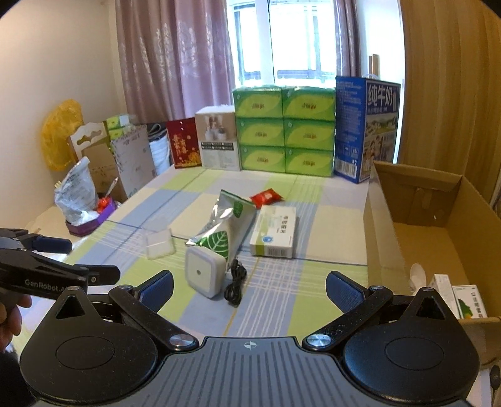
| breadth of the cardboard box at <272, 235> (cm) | 7.1 |
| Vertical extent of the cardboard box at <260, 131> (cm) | 14.7 |
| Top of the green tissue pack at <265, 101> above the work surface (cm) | 23.9 |
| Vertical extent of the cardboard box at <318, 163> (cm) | 6.7 |
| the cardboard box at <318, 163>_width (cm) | 7.2 |
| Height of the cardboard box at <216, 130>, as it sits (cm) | 18.5 |
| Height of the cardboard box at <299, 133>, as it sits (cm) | 14.9 |
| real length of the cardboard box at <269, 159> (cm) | 13.2 |
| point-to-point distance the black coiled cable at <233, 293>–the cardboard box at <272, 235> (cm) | 12.8 |
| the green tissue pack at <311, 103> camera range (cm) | 51.5 |
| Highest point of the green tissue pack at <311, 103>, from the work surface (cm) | 23.8 |
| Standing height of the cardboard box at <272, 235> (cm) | 2.5 |
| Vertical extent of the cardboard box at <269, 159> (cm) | 7.3 |
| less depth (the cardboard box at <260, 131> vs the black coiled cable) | black coiled cable |
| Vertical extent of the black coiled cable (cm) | 1.8 |
